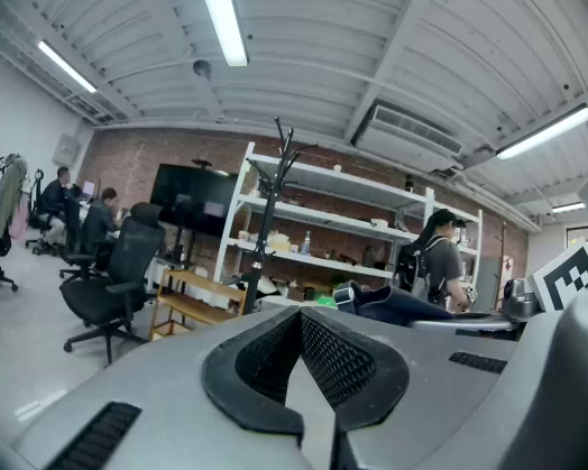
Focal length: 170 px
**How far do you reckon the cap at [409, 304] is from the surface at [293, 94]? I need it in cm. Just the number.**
235.2

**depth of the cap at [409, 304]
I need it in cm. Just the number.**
15.0

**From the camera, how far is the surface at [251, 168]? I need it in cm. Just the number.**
211.4

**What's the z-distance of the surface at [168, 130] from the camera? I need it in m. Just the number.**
2.116

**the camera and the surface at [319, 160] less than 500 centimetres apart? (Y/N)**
Y

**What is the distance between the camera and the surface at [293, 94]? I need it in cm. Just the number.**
168.4

